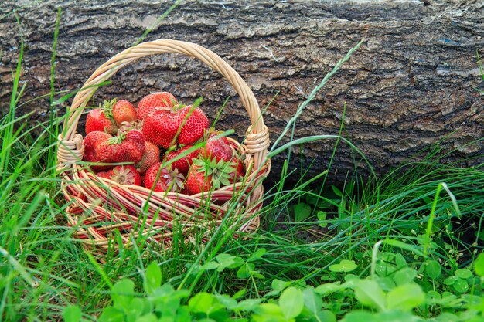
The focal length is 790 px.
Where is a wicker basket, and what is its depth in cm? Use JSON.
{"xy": [148, 206], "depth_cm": 72.6}
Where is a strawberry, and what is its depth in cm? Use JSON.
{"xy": [175, 125], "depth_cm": 77.0}
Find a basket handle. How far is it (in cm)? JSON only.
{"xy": [152, 49], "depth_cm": 74.4}
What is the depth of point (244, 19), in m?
0.902
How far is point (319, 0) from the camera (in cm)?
92.5
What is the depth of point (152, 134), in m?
0.786
